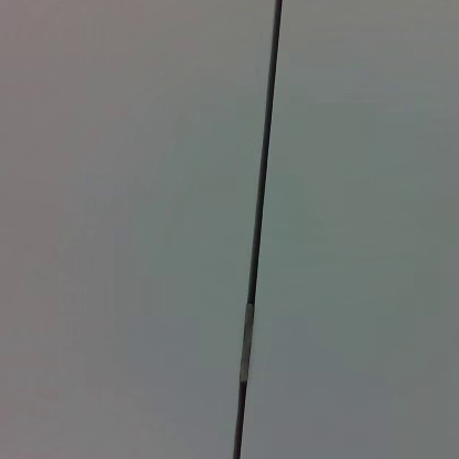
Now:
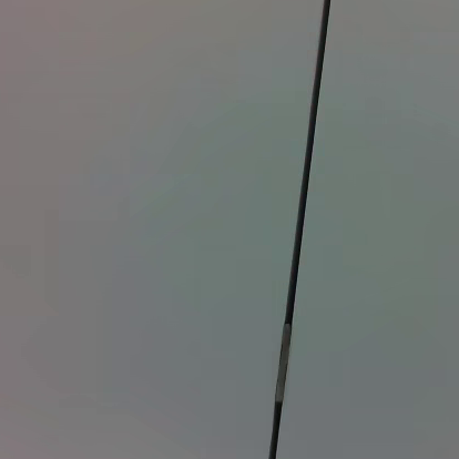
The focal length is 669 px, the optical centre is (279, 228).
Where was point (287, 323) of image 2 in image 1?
[250, 303]
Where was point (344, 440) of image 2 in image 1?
[308, 417]
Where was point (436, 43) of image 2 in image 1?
[388, 25]
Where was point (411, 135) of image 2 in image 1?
[366, 116]
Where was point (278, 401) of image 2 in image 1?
[243, 381]
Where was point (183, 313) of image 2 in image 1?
[147, 298]
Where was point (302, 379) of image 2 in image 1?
[265, 359]
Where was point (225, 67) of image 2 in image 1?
[181, 52]
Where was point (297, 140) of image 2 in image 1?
[255, 123]
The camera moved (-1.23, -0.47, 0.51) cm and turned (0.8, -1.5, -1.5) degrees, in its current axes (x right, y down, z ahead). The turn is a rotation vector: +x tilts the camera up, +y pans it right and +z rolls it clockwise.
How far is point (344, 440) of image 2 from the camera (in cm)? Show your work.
Match in image 1: (308, 417)
Lens distortion: small
Without the rotation = (308, 417) rotated by (-0.8, 1.5, 1.5) degrees = (321, 428)
Shift in x = 321 - 344 = -23 px
Pixels from centre = 321 - 279 = 42 px
Depth = (focal length * move right - pixels from centre * move ahead) / shift = (669 * (-1.23) - 42 * 0.51) / (-23) = (-822.87 - 21.42) / (-23) = -844.29 / (-23) = 36.7 cm
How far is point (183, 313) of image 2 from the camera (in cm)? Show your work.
Match in image 1: (147, 298)
Lens distortion: small
Without the rotation = (147, 298) rotated by (-0.8, 1.5, 1.5) degrees = (163, 304)
Shift in x = 163 - 183 = -20 px
Pixels from centre = 163 - 279 = -116 px
Depth = (focal length * move right - pixels from centre * move ahead) / shift = (669 * (-1.23) - (-116) * 0.51) / (-20) = (-822.87 - (-59.16)) / (-20) = -763.71 / (-20) = 38.2 cm
